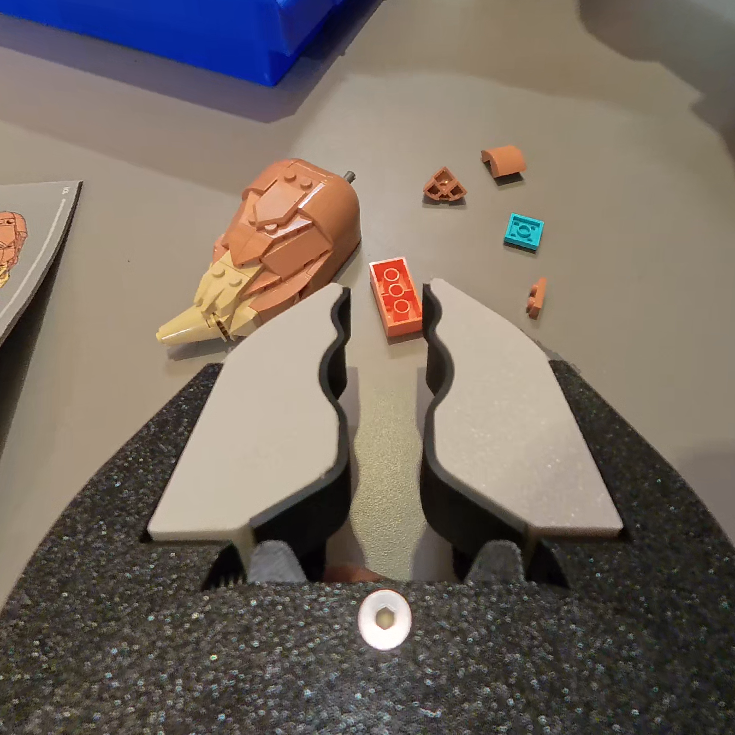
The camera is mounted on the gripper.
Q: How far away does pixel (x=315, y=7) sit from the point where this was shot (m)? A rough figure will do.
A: 0.23 m
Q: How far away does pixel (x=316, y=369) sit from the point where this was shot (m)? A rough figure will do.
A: 0.09 m
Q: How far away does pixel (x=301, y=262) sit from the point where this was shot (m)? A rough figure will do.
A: 0.17 m
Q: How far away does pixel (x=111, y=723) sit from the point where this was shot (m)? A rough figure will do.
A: 0.05 m
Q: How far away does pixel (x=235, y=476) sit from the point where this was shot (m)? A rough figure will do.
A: 0.07 m
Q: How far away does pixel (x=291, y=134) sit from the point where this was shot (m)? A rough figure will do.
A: 0.23 m
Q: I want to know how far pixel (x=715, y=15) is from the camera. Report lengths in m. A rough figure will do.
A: 0.28 m
